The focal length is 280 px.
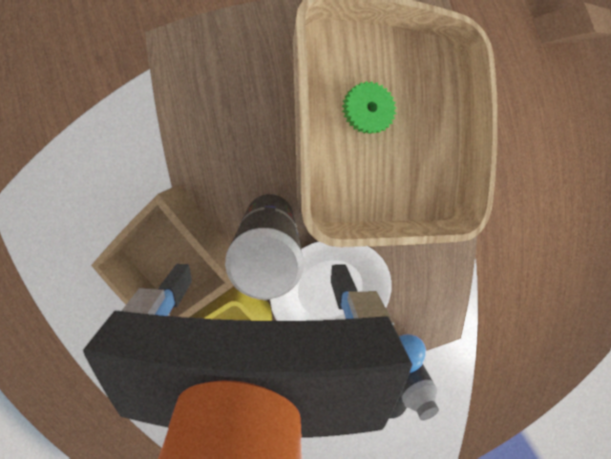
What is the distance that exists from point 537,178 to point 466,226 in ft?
5.516

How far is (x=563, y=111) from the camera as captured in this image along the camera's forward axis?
1.197 m

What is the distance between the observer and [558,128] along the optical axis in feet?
4.033

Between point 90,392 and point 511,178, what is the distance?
3.387m

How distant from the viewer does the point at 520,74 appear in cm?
111.3

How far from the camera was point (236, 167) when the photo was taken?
0.943 feet

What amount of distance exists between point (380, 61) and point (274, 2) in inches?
5.33

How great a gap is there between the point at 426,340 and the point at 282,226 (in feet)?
1.110

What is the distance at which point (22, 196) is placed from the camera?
259mm

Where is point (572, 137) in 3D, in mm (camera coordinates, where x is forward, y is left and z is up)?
(1255, -1917, 638)

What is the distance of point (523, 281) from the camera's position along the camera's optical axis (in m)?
1.532

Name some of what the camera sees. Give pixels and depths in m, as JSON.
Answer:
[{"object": "can", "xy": [265, 250], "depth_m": 0.176}, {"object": "bin", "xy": [167, 251], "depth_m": 0.304}, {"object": "plate", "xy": [318, 287], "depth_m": 0.335}, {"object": "ball", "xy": [414, 350], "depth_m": 0.332}, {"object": "gear", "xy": [376, 104], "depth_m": 0.259}, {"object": "bottle", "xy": [420, 394], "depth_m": 0.315}]

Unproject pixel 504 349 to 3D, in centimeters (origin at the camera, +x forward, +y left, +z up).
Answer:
(173.0, -165.1, -96.1)

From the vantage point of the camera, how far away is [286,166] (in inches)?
11.52

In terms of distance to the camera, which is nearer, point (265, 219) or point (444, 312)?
point (265, 219)

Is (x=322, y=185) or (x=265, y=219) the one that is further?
(x=322, y=185)

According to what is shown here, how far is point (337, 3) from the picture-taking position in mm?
204

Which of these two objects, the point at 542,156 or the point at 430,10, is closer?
the point at 430,10
